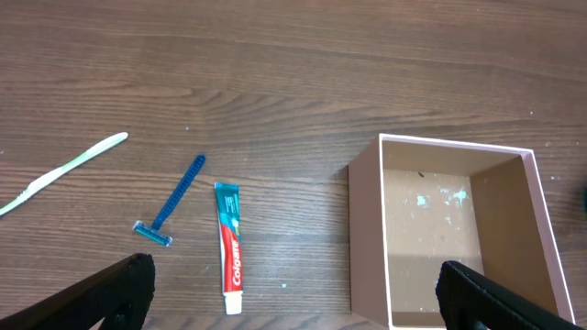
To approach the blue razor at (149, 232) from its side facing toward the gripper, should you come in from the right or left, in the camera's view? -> Right
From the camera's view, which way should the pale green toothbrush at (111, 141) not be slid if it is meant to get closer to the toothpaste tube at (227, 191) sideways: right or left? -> Left
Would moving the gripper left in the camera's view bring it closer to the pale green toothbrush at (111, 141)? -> Yes
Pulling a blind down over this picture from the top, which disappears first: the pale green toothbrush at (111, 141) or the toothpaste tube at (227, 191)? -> The pale green toothbrush
